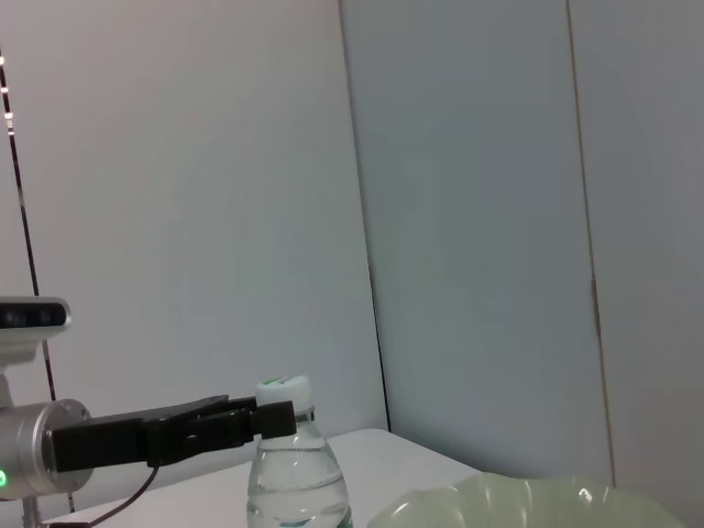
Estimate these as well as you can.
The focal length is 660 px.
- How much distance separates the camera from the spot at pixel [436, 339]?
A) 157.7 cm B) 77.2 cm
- B
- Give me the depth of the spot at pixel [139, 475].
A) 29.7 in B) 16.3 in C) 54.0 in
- A
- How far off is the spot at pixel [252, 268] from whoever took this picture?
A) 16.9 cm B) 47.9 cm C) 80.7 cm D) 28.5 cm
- C
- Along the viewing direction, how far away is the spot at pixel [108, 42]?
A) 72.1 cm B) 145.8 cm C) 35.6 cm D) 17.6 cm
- A
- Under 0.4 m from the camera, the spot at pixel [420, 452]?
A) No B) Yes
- A
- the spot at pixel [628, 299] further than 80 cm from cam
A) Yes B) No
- B
